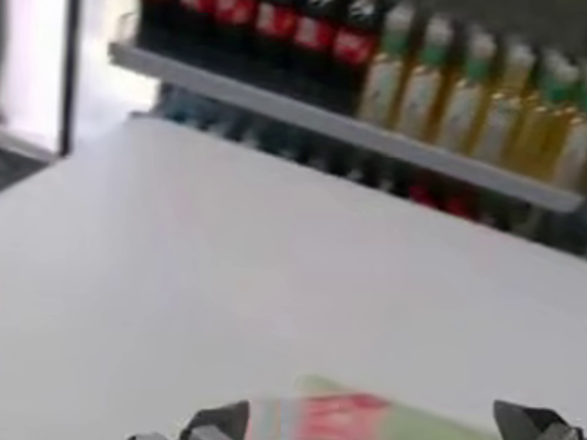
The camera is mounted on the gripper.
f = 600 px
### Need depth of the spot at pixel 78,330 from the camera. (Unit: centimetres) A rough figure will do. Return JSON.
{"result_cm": 35}

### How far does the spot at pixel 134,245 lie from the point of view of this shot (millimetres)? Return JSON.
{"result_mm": 437}

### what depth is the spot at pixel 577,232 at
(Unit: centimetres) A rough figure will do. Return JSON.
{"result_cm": 103}

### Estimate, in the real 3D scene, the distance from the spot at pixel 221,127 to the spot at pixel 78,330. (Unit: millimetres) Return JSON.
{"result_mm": 939}

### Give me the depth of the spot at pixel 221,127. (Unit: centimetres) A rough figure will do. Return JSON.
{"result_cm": 125}

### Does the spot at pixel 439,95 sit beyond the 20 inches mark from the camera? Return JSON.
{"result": true}

